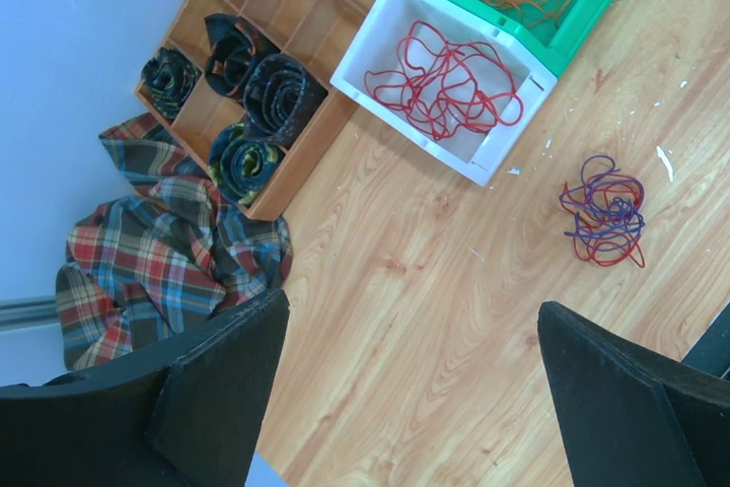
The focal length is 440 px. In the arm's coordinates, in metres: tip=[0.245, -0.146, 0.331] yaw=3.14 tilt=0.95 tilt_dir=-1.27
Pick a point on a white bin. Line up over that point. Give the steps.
White bin: pixel (472, 152)
Spot straight below the gripper: (538, 273)
Error right in the picture ~ -0.065 m
Error up in the picture ~ 0.123 m
Picture right, in the arm's axes = (cos(yaw), sin(yaw)) = (cos(3.14), sin(3.14)) = (-1.000, 0.002)
Picture up, in the arm's axes = (-sin(yaw), cos(yaw)) = (-0.002, -1.000)
Move = error right * picture right + error up * picture up = -0.065 * (-1.000, 0.002) + 0.123 * (-0.002, -1.000) = (0.065, -0.123) m
Target = tip + move = (0.245, -0.146) + (0.065, -0.123) = (0.310, -0.269) m
Length of the move = sqrt(0.065**2 + (-0.123)**2) = 0.139 m
Lined up before the move (within 0.02 m)? 0.139 >= 0.02, so no
